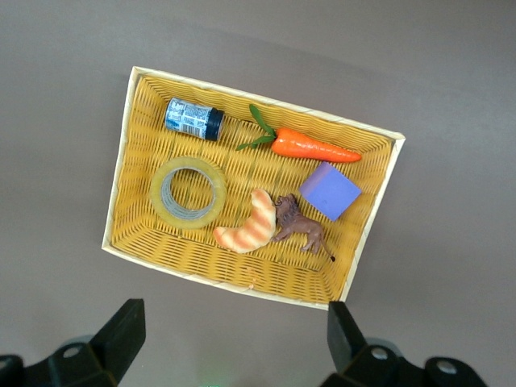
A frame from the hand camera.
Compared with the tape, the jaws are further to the right in the image.
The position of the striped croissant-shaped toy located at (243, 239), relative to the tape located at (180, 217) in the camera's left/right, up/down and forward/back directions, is 95 mm right, 37 mm down and 22 mm forward.
